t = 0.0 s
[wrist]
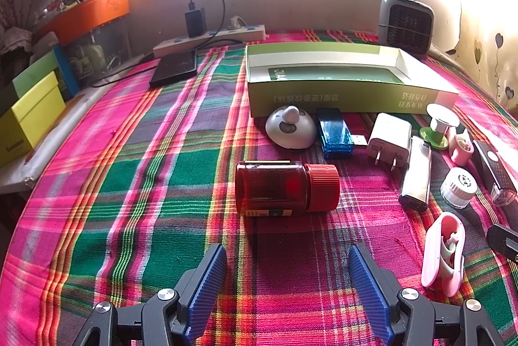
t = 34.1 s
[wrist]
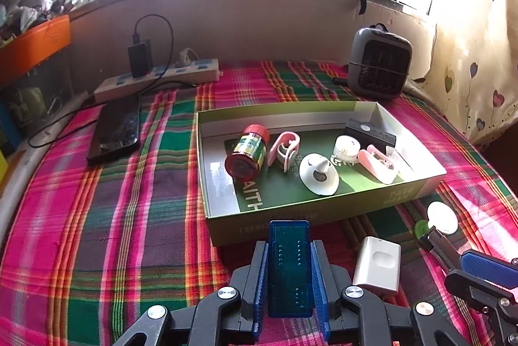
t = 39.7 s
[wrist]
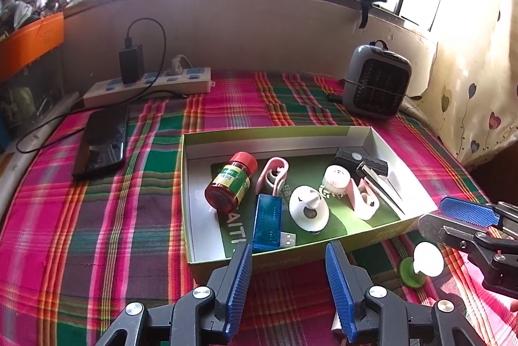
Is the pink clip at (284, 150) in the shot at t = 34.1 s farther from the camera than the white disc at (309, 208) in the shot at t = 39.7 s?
yes

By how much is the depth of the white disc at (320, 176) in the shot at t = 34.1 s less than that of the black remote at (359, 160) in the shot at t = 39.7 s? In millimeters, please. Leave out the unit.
58

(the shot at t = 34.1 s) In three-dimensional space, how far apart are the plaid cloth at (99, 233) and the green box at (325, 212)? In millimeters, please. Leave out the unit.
197

